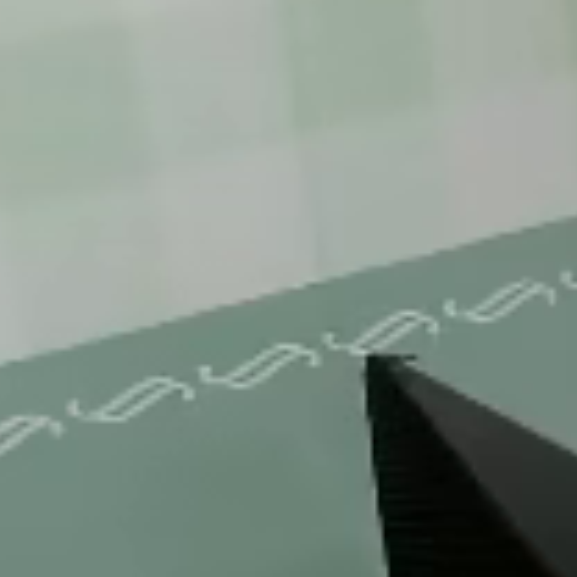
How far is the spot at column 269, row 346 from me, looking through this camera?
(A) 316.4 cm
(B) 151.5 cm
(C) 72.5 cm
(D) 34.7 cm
(D) 34.7 cm
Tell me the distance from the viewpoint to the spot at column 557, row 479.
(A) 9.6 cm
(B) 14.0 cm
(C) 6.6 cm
(A) 9.6 cm
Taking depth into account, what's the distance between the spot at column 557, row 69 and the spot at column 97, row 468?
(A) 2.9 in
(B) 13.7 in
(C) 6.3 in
(C) 6.3 in
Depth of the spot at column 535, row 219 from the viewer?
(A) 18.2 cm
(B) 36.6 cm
(B) 36.6 cm
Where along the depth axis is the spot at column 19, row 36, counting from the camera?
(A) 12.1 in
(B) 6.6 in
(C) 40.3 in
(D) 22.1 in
(A) 12.1 in
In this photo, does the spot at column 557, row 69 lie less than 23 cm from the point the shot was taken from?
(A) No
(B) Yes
(A) No
